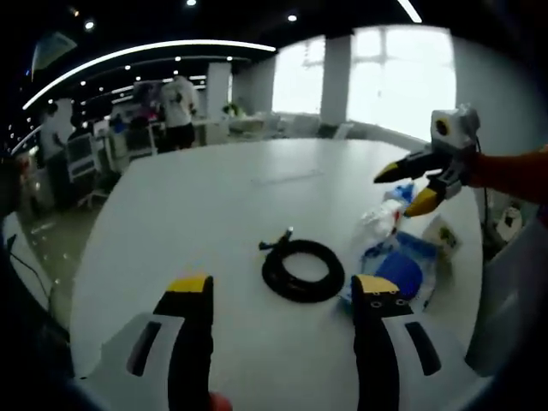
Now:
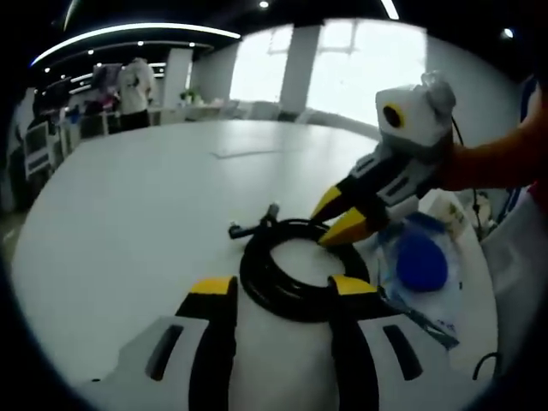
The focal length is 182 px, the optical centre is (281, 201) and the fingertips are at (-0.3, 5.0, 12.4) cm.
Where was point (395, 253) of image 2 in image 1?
[381, 268]
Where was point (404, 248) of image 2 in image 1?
[390, 265]
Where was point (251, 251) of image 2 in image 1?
[269, 259]
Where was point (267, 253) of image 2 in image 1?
[280, 261]
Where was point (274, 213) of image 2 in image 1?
[288, 235]
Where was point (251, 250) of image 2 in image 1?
[269, 259]
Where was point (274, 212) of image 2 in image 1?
[288, 235]
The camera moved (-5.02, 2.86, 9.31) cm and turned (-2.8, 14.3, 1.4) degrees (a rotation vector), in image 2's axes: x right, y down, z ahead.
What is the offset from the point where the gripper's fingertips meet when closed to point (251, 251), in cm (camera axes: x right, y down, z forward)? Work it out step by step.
Same point in image 1: (269, 259)
Lens distortion: small
Without the rotation = (269, 259) rotated by (2.8, -14.3, -1.4) degrees = (224, 253)
Disparity in x = 224 - 251 = -27 px
Pixels from centre = 224 - 281 = -57 px
Depth = (focal length * move right - pixels from centre * move ahead) / disparity = (182 * (-5.02) - (-57) * 9.31) / (-27) = (-913.64 - (-530.67)) / (-27) = -382.97 / (-27) = 14.2 cm
Right of the camera = (x - centre x) * depth / focal length = (251 - 281) * 14.2 / 182 = -2.3 cm
Down from the camera = (y - centre y) * depth / focal length = (251 - 201) * 14.2 / 182 = 3.9 cm
Offset = (right, down, depth) - fingertips = (-2.3, 3.9, 14.2) - (-0.3, 5.0, 12.4) = (-2.0, -1.1, 1.8) cm
Is that point where the fingertips would close? no
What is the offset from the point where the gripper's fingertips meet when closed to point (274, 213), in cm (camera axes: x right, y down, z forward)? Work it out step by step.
Same point in image 1: (288, 235)
Lens distortion: small
Without the rotation = (288, 235) rotated by (2.8, -14.3, -1.4) degrees = (243, 227)
Disparity in x = 243 - 274 = -31 px
Pixels from centre = 243 - 281 = -38 px
Depth = (focal length * move right - pixels from centre * move ahead) / disparity = (182 * (-5.02) - (-38) * 9.31) / (-31) = (-913.64 - (-353.78)) / (-31) = -559.86 / (-31) = 18.1 cm
Right of the camera = (x - centre x) * depth / focal length = (274 - 281) * 18.1 / 182 = -0.7 cm
Down from the camera = (y - centre y) * depth / focal length = (213 - 201) * 18.1 / 182 = 1.2 cm
Offset = (right, down, depth) - fingertips = (-0.7, 1.2, 18.1) - (-0.3, 5.0, 12.4) = (-0.4, -3.8, 5.7) cm
Is that point where the fingertips would close? no
